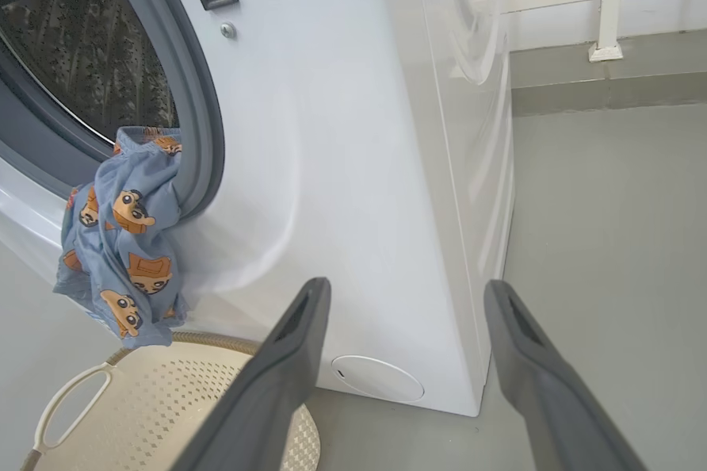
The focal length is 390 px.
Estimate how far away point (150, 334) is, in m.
0.342
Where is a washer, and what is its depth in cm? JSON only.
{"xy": [363, 140], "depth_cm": 20.2}
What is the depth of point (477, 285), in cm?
36.0
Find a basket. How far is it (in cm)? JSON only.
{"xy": [126, 418], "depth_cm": 47.6}
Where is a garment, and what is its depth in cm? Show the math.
Location: (126, 250)
Edges: (115, 153), (122, 346)
Apparent size = sqrt((122 - 115)**2 + (346 - 153)**2) = 193 px
Physical size ~ 16.6 cm
Depth = focal length * physical size / apparent size = 390 * 16.6 / 193 = 33.5 cm
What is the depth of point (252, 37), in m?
0.199
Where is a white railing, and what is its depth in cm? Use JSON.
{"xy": [606, 5], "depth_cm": 78.1}
